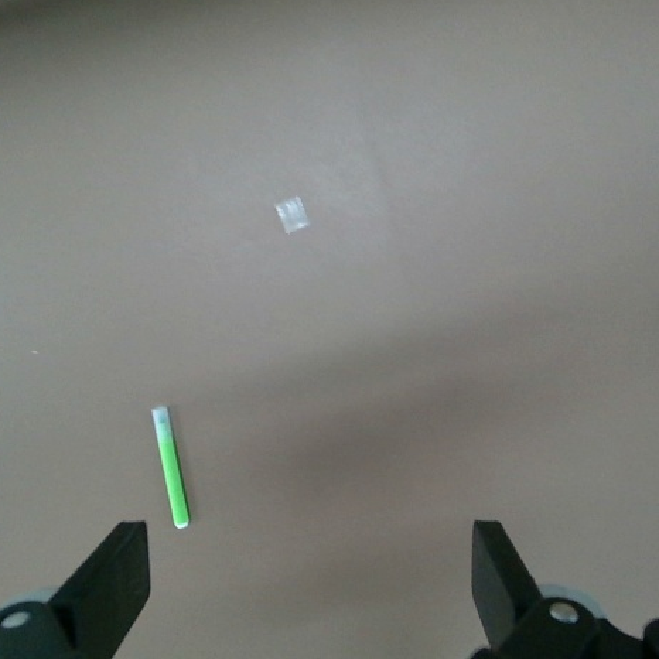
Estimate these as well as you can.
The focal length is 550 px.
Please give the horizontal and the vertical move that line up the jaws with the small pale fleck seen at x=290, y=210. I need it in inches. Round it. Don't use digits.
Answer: Left by two inches and up by six inches.
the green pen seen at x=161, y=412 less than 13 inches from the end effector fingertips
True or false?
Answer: False.
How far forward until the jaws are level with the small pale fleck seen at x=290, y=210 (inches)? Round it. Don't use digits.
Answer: Fifteen inches.
